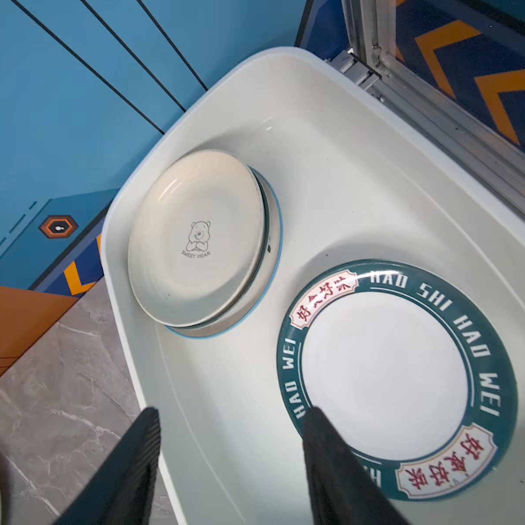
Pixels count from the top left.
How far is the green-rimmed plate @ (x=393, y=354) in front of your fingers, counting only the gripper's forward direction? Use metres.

0.144 m.

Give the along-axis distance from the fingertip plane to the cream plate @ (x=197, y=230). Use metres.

0.288 m.

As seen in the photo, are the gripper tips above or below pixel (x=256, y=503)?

Above.

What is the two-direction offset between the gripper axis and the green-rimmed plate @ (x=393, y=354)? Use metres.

Right 0.156 m, then down 0.116 m.

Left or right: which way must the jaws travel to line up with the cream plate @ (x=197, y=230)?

Left.

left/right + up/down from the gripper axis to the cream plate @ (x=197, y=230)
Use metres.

Left 0.038 m, then down 0.057 m.

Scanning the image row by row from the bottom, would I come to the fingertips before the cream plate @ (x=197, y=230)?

Yes.

